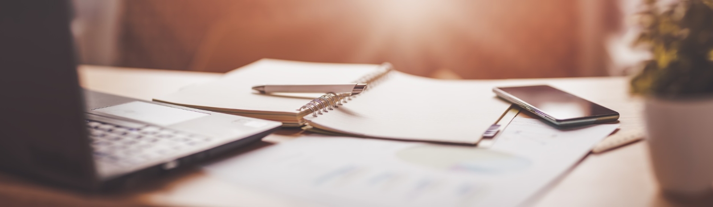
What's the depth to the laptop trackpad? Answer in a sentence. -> Along the camera's viewing axis, the laptop trackpad is 0.528 m out.
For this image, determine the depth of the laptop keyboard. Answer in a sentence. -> From the lens, the laptop keyboard is about 0.448 m away.
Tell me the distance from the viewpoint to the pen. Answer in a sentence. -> The photo places the pen at a depth of 0.592 m.
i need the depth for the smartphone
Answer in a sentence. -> The z-distance from the camera to the smartphone is 0.556 m.
